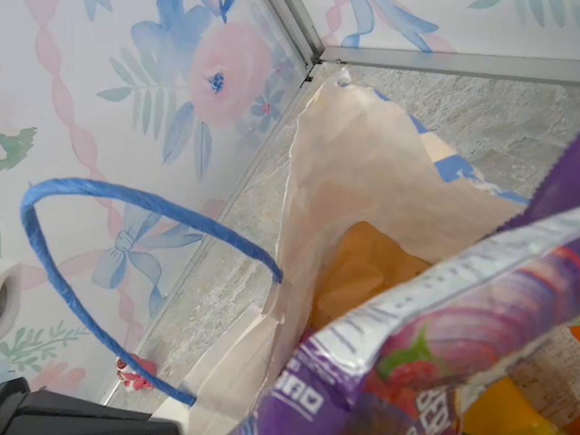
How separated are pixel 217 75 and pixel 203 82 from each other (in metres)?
0.03

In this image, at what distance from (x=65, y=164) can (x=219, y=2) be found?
28.9cm

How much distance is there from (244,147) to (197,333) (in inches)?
11.79

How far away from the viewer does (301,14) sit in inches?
26.27

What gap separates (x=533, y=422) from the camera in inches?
8.71

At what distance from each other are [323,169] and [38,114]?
15.07 inches

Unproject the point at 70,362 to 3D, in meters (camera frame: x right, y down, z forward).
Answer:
(-0.325, 0.199, 0.565)

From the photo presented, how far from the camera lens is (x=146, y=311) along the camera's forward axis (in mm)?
642

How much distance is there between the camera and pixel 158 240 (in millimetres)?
624

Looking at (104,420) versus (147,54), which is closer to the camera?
(104,420)

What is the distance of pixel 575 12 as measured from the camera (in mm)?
456

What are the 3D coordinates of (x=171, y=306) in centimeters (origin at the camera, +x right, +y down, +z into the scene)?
(-17.5, 12.1, 58.6)

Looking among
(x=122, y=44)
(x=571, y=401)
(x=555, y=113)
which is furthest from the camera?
(x=122, y=44)

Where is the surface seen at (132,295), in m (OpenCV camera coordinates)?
(-0.244, 0.113, 0.614)

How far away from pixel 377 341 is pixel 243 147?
0.64 metres

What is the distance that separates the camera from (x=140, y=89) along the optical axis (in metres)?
0.55

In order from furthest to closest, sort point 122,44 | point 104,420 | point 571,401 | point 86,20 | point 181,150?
point 181,150, point 122,44, point 86,20, point 571,401, point 104,420

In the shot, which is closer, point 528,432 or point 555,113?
point 528,432

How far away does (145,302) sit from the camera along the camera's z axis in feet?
2.08

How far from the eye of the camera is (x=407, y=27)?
584 millimetres

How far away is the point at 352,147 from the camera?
245mm

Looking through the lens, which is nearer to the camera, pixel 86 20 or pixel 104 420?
pixel 104 420

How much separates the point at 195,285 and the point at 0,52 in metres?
0.34
